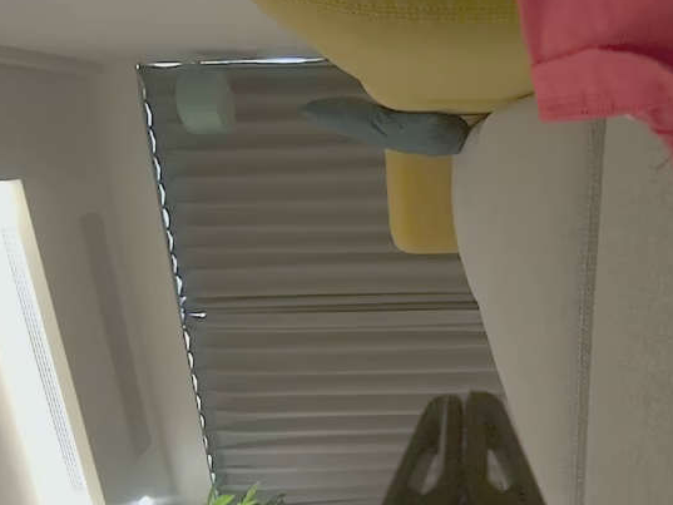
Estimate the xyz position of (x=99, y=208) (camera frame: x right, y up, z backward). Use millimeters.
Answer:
(-1339, 227, -3980)

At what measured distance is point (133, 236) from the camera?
412.5cm

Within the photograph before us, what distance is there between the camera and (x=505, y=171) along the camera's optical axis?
104.9 cm

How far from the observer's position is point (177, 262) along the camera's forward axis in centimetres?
415.0

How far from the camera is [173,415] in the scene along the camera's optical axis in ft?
14.22

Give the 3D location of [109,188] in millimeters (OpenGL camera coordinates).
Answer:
(-1310, 350, -4080)

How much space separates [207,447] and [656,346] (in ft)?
14.53

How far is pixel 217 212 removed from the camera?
405.3 centimetres

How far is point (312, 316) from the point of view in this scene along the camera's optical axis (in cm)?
405.7

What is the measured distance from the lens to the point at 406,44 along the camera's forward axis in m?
0.58

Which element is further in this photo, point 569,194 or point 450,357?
point 450,357

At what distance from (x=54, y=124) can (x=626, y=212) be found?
12.152 ft

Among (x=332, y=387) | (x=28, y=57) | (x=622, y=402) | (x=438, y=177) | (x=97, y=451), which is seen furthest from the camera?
(x=332, y=387)

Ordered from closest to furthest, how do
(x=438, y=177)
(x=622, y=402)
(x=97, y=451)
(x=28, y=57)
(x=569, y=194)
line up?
(x=622, y=402) → (x=569, y=194) → (x=438, y=177) → (x=28, y=57) → (x=97, y=451)

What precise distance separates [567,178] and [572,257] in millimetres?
83

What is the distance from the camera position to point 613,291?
0.35m

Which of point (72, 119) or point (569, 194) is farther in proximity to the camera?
point (72, 119)

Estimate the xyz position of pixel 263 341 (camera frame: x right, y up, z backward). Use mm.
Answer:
(-467, -583, -4148)

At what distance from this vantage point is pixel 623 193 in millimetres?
335

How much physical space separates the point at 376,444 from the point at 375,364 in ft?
2.00

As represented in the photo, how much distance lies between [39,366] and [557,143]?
123.62 inches

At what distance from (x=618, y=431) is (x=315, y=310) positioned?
3.75 m

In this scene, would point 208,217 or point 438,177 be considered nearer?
point 438,177
